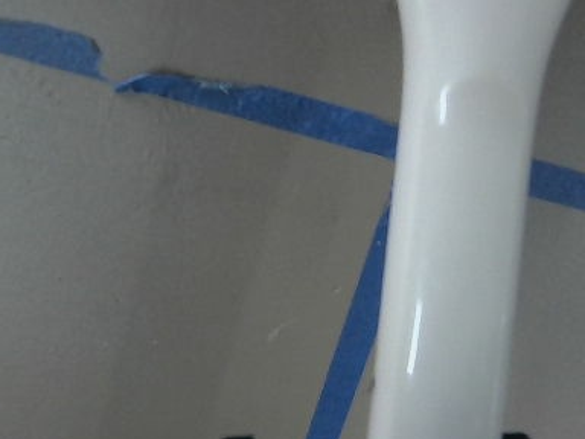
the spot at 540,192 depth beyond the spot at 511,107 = 3 inches.
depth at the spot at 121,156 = 7 inches.
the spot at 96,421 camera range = 8 inches.
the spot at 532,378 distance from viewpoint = 8 inches.
